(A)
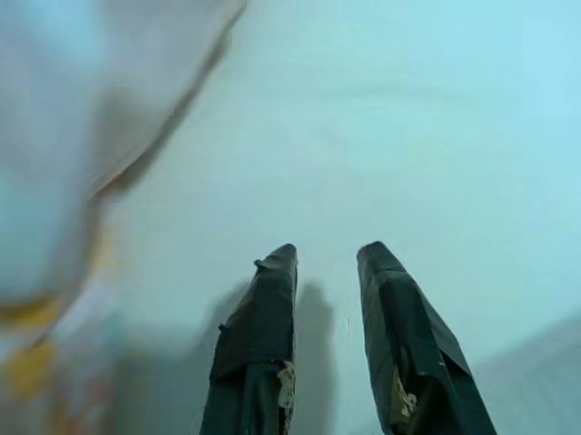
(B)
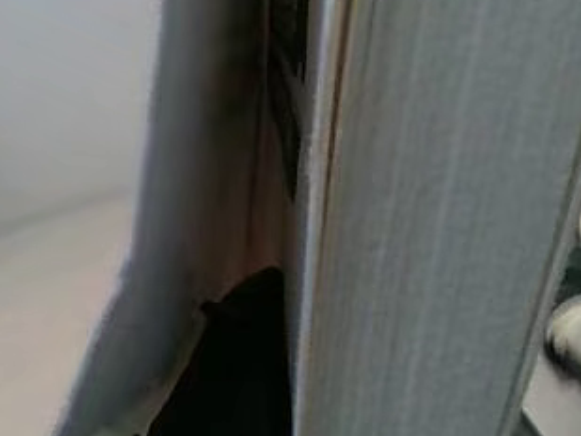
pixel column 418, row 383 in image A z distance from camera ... 6 cm
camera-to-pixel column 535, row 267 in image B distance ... 6 cm
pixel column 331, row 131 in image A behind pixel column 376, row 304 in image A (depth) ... 13 cm
